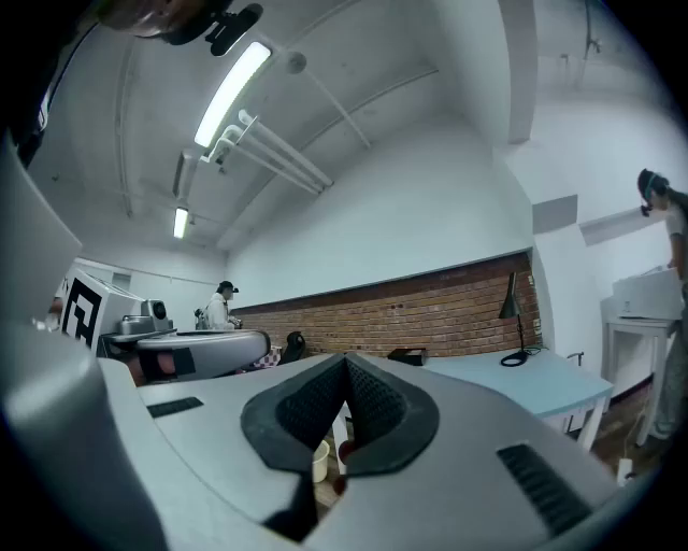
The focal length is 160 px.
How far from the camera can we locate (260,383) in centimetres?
6.0

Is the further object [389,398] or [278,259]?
[278,259]

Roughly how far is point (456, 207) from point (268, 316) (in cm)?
287.7

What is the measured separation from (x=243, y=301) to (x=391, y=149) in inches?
139.29

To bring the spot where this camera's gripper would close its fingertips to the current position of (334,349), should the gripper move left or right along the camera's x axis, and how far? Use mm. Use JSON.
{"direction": "left", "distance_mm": 130}

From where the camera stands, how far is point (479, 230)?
0.951 m

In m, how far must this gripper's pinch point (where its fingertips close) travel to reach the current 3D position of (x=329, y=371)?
0.019

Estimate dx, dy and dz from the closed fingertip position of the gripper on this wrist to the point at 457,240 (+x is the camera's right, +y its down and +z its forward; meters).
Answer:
(0.803, -0.294, 0.933)

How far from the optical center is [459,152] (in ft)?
3.516

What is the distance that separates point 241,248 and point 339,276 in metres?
3.184

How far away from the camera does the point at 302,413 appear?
0.199 ft

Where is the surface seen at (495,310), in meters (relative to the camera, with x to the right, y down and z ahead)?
(1.055, 0.264, 0.914)

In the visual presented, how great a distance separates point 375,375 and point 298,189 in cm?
279.1

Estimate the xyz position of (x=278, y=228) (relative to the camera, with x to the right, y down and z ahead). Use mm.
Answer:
(-1133, -742, 2511)

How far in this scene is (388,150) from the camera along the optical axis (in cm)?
152.3

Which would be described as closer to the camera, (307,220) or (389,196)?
(389,196)

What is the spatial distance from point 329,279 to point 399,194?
1075mm

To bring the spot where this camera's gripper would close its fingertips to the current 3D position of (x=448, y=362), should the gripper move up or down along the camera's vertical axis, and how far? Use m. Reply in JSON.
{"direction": "down", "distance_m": 0.556}

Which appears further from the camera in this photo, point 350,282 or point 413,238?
point 350,282

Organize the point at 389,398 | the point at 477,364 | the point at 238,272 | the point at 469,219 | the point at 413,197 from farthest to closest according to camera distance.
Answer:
the point at 238,272 → the point at 413,197 → the point at 469,219 → the point at 477,364 → the point at 389,398

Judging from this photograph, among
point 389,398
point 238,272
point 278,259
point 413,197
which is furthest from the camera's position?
point 238,272

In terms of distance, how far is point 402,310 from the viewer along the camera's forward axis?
132.4cm

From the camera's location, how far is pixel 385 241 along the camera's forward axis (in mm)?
1384

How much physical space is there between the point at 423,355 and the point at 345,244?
3.961 ft

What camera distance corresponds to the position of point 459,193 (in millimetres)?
1061

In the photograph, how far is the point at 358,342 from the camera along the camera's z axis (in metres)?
1.500

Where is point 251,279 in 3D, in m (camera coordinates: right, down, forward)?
(-1.851, 0.107, 2.844)
